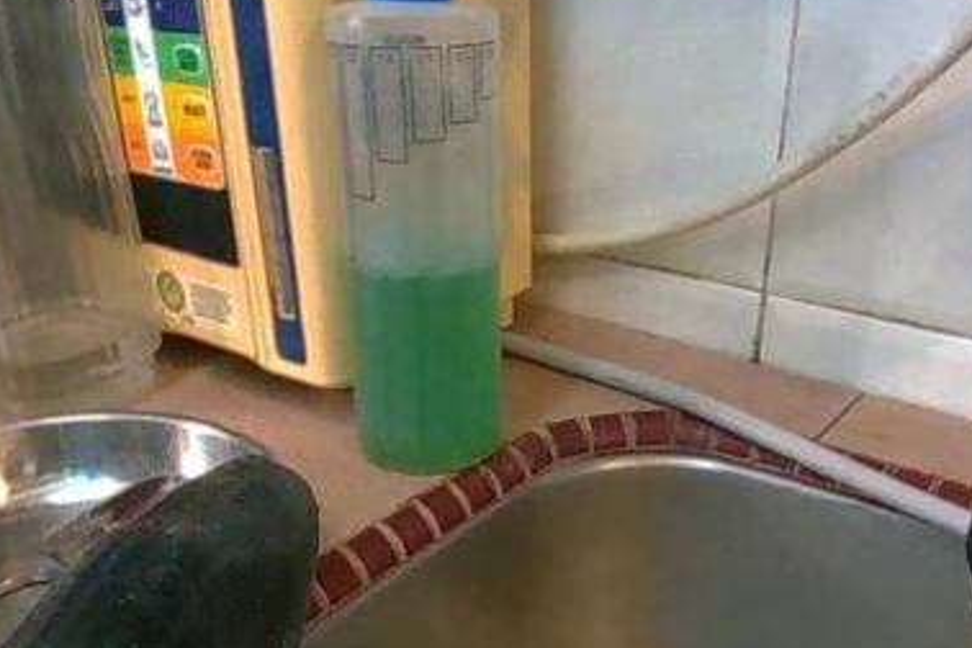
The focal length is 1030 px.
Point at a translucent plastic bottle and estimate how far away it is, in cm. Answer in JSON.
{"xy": [423, 225], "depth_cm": 36.3}
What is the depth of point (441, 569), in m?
0.39
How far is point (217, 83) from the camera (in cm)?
39.4
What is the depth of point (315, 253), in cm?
40.2
